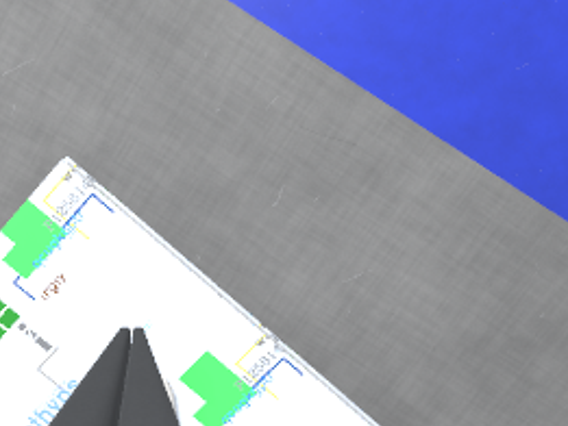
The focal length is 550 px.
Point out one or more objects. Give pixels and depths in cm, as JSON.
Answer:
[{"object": "book", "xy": [214, 357], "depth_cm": 25.6}]

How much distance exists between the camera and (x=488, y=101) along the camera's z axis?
1.05 metres

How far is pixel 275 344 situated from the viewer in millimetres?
259

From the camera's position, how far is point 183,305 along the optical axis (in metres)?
0.25

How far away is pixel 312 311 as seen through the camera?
27.1 cm

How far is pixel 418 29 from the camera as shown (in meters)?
0.99
